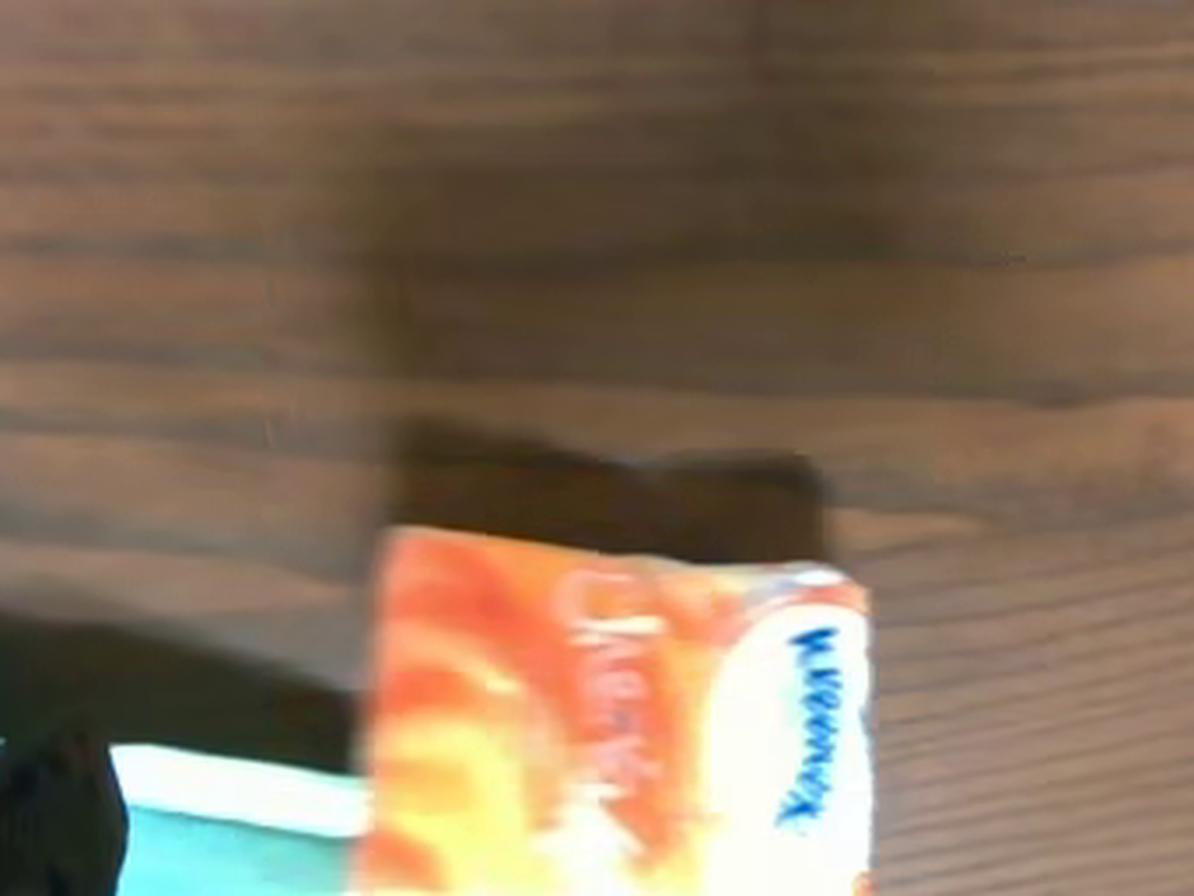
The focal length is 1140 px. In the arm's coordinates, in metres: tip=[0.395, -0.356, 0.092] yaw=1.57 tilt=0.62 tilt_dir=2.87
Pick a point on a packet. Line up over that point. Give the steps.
Packet: pixel (621, 771)
Where the gripper would land: (625, 714)
Offset right in the picture: about 0.000 m
Offset up in the picture: about -0.008 m
Picture right, in the arm's axes = (cos(yaw), sin(yaw)) = (cos(1.57), sin(1.57)) = (0.001, 1.000)
Picture up, in the arm's axes = (-sin(yaw), cos(yaw)) = (-1.000, 0.001)
Move = offset right * picture right + offset up * picture up = 0.000 * (0.001, 1.000) + (-0.008) * (-1.000, 0.001) = (0.008, 0.000) m
New position = tip + move = (0.395, -0.356) + (0.008, 0.000) = (0.403, -0.356) m
Length of the move = sqrt(0.008^2 + 0.000^2) = 0.008 m
Lined up already (within 0.02 m)? 0.008 < 0.02, so yes
